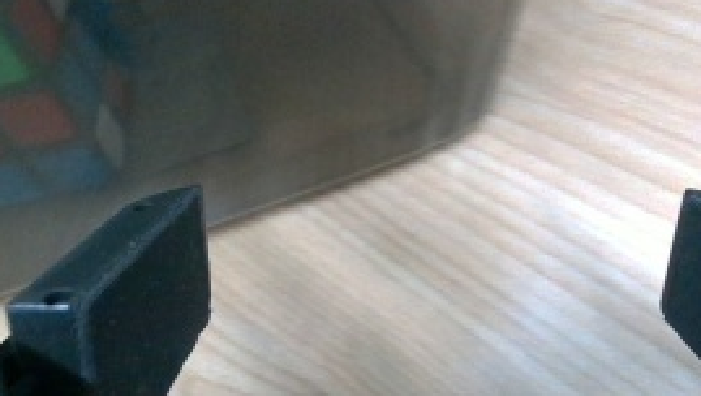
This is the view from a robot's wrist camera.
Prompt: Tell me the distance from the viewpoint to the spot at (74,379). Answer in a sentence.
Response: It's 2.5 inches away.

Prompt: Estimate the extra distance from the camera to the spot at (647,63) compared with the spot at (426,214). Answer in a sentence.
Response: My estimate is 1.1 inches.

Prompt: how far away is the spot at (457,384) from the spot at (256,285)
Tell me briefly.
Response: Roughly 2.2 inches in a straight line.

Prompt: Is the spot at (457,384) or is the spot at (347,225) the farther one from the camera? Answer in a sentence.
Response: The spot at (347,225) is more distant.

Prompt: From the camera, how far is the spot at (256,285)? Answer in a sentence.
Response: I'd estimate 5.8 inches.

